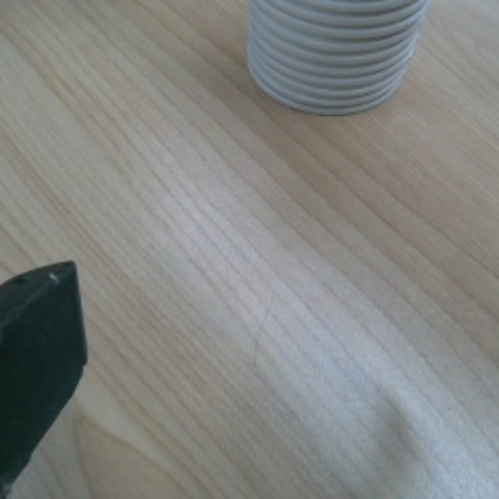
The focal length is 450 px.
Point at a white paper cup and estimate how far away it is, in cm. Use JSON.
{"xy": [329, 48], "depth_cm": 16.5}
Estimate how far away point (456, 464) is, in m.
0.13
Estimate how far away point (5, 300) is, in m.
0.07
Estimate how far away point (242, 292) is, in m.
0.15
